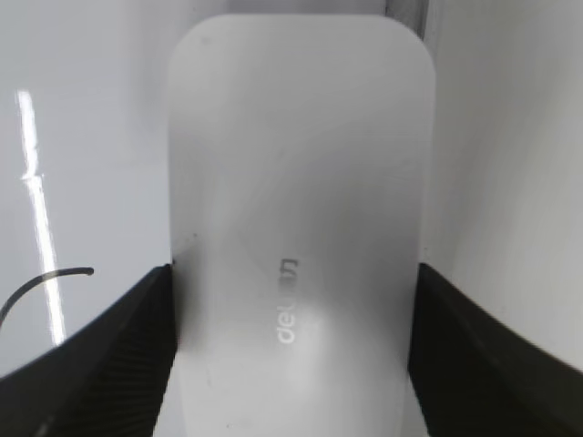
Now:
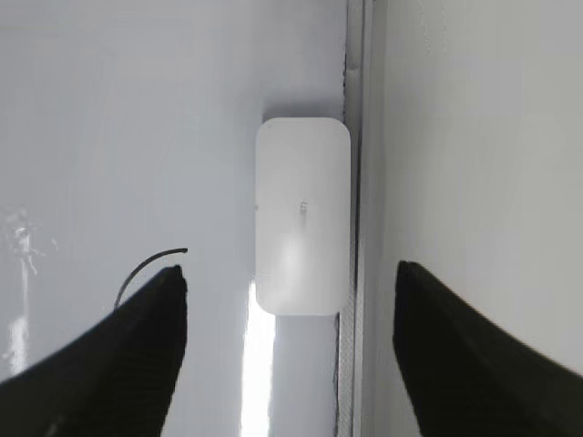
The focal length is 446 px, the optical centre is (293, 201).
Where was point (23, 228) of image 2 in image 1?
out of view
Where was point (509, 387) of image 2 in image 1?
on the gripper
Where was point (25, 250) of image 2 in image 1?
out of view
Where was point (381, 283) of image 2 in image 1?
hidden
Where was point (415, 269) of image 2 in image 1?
on the gripper
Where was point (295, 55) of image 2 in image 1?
out of view
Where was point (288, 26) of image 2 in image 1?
out of view
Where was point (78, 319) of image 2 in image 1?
out of view
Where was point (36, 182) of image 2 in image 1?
out of view
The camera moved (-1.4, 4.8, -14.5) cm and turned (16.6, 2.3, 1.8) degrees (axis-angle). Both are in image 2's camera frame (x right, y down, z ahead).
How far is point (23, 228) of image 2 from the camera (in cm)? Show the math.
Same point in image 1: out of view, so can't triangulate
Estimated depth ≈ 31.9 cm
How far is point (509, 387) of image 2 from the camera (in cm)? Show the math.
Same point in image 1: it moves with the camera, so can't triangulate
Estimated depth ≈ 6.8 cm
